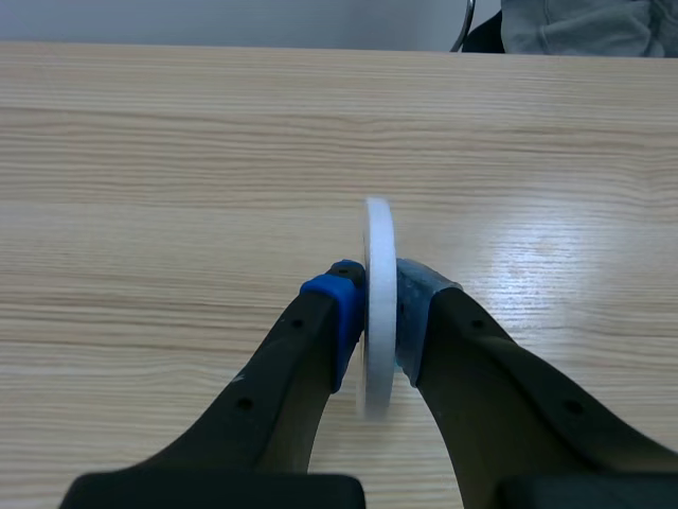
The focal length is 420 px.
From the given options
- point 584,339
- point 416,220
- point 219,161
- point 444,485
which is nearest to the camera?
point 444,485

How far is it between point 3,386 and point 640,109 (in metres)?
0.424

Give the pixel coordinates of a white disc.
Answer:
[378,278]

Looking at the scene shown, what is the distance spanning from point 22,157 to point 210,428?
30.9 cm

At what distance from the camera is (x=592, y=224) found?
248 mm

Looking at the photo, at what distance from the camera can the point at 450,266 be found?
0.237m

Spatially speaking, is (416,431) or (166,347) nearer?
(416,431)

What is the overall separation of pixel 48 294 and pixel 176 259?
7.3 centimetres

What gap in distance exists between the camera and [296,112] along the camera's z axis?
29.2 cm

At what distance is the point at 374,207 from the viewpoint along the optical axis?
0.393ft

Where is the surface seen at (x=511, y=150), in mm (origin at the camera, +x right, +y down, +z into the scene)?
(111, -74, 273)

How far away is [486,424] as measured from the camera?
3.09 inches

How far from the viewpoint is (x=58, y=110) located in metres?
0.298

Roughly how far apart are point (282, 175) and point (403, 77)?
12.1cm

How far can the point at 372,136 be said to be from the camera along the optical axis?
0.281 metres

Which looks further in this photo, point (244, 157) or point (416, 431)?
point (244, 157)

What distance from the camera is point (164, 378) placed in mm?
212

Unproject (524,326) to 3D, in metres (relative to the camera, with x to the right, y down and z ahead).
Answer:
(0.097, 0.034, 0.221)
